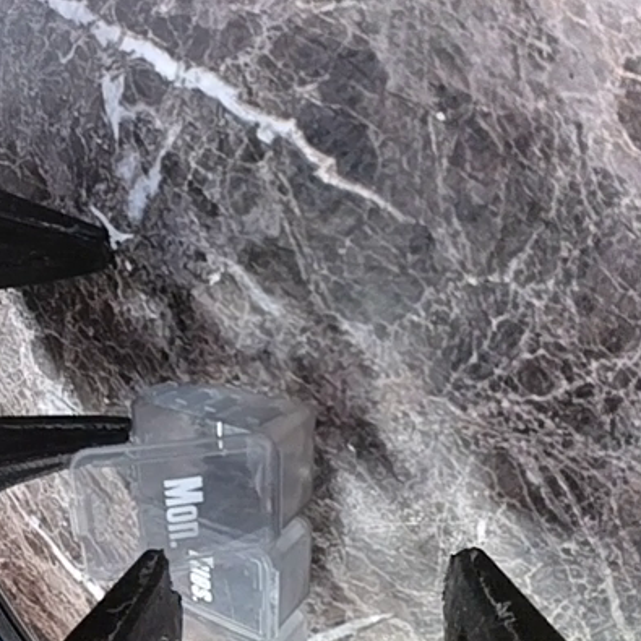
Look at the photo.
> need to line the fingers up with the strip at (232, 511), which way, left or right? Reply in plain English.
In this image, the strip at (232, 511) sits on the gripper's left.
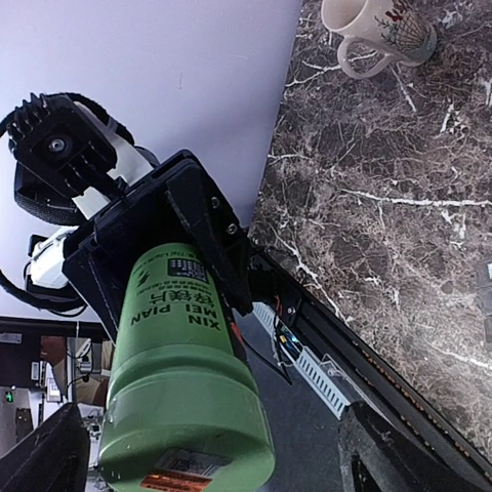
> need to line the fingers up with the cream mug, which way, left or right? Reply in plain English.
In this image, the cream mug sits on the gripper's right.
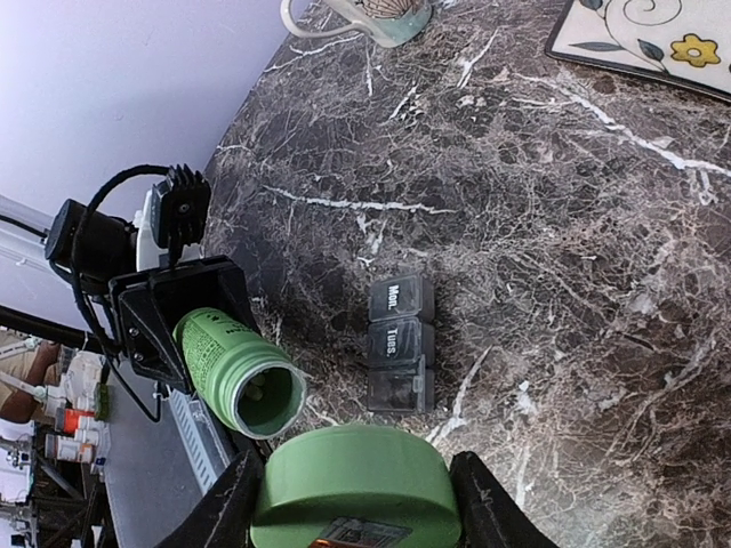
> need to line the fingers up with the containers at (400, 343), which way, left or right? Reply in plain English.
In this image, the containers at (400, 343) sits on the gripper's right.
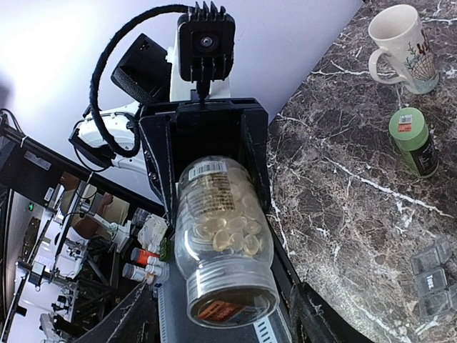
> need to line the fingers up with the small green bottle at (413, 139), which way, left or right? Reply in plain English.
In this image, the small green bottle at (413, 139) sits on the gripper's right.
